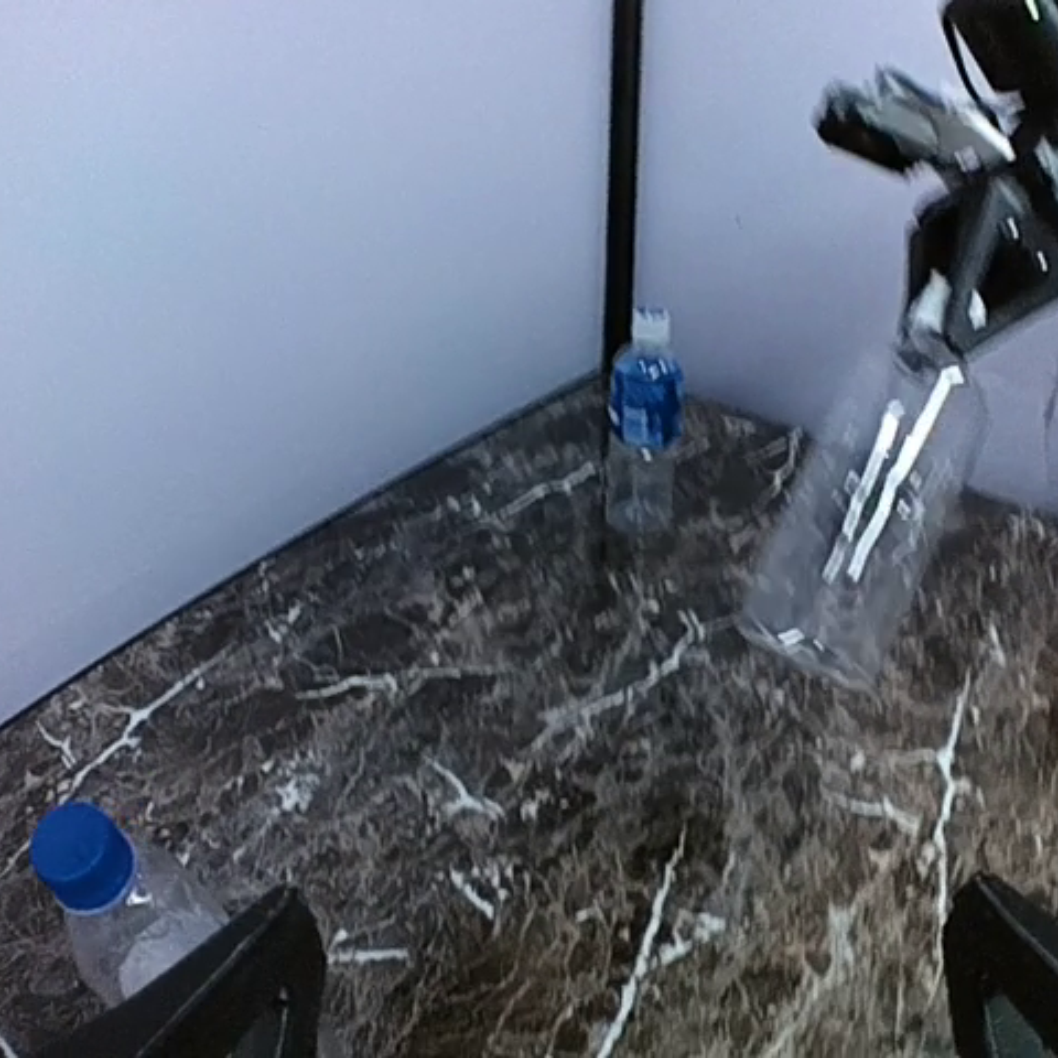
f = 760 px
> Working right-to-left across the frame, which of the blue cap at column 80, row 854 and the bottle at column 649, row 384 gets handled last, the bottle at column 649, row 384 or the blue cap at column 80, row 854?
The blue cap.
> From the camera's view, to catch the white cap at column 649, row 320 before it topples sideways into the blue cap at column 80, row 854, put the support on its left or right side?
Left.
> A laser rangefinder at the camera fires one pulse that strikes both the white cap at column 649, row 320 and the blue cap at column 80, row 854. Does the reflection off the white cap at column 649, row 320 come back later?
Yes.
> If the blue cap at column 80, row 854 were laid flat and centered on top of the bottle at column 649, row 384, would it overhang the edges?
No.
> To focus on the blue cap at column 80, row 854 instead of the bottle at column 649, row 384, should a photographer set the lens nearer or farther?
Nearer.
